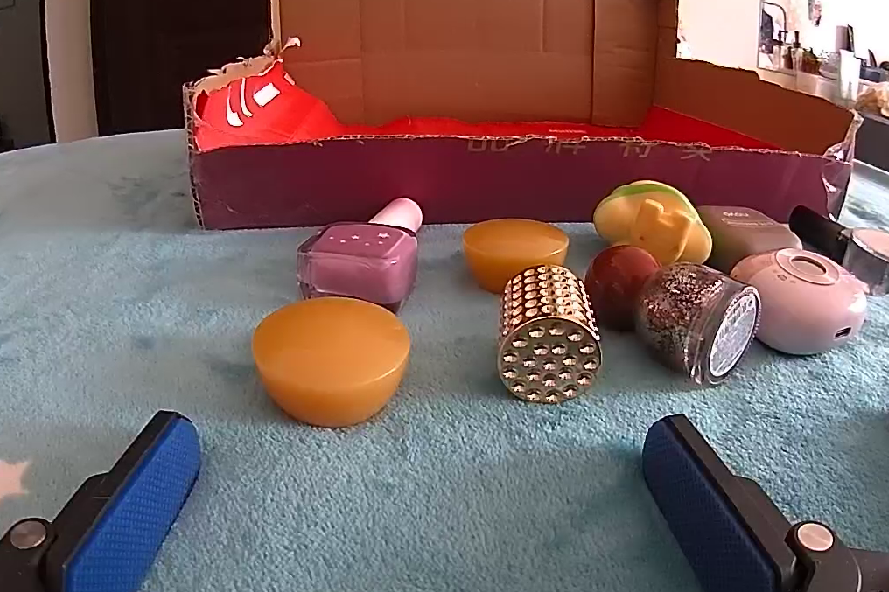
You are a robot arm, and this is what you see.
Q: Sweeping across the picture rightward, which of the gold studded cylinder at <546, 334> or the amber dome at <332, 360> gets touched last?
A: the gold studded cylinder
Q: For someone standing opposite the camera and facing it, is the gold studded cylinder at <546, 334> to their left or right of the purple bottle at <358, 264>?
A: left
